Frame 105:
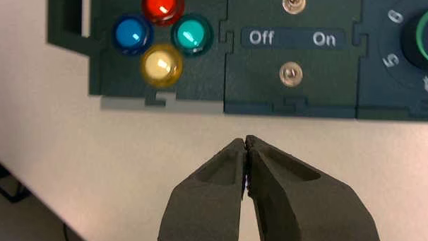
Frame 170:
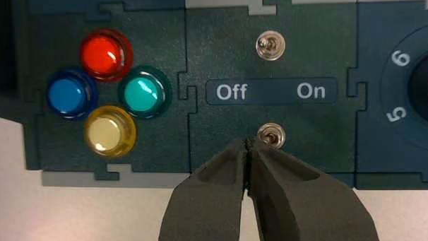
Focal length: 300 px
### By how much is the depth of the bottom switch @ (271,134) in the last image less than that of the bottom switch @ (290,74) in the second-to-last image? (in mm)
47 mm

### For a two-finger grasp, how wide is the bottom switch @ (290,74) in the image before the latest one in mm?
17 mm

